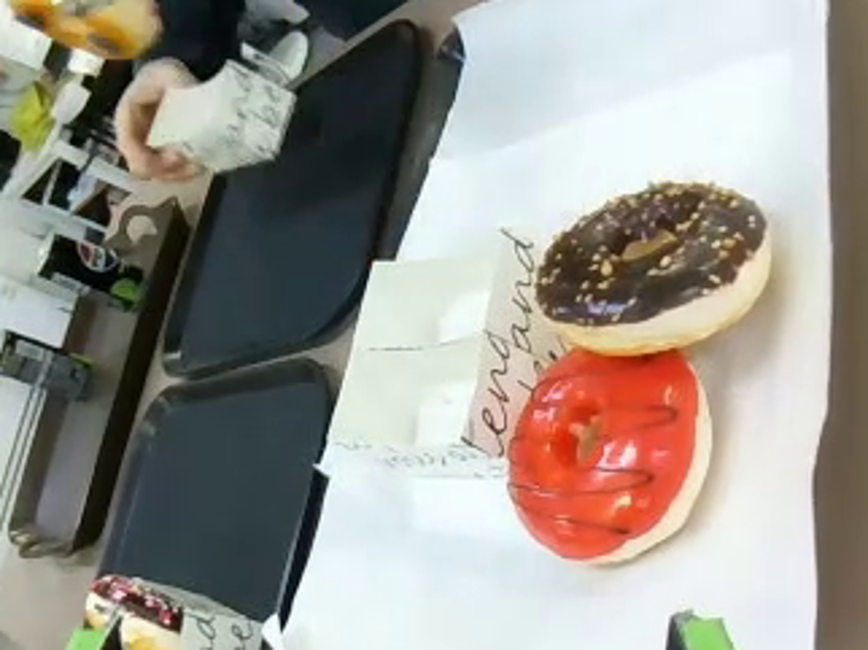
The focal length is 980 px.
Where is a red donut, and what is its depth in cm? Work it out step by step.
Position in the image: (615, 435)
Opposite edges: (610, 357), (610, 562)
Apparent size = 562 - 357 = 205 px
Actual size ≈ 7.9 cm
Distance = focal length · actual size / apparent size = 980 · 7.9 / 205 = 37.8 cm
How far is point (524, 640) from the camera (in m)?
0.381
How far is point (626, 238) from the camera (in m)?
0.374
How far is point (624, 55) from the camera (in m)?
0.467
